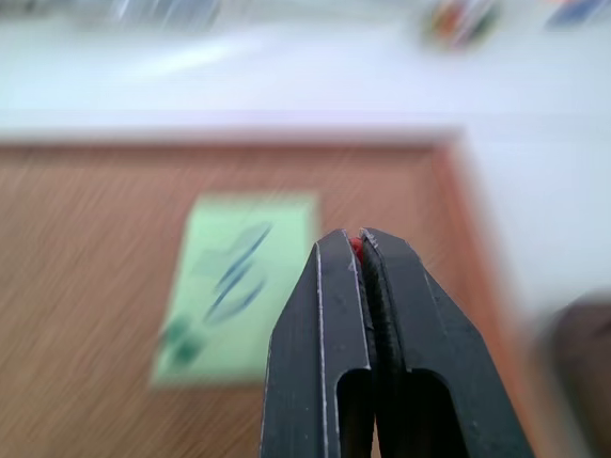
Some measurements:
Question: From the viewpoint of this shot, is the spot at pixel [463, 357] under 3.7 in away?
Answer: yes

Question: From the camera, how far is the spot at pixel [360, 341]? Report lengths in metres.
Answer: 0.063 m

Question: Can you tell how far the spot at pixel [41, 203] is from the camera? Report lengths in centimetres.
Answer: 19.9 cm

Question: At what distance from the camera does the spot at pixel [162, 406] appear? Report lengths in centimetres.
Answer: 12.7 cm

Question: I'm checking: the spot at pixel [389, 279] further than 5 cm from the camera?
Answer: yes

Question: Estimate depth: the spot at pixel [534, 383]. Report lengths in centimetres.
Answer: 13.0 cm

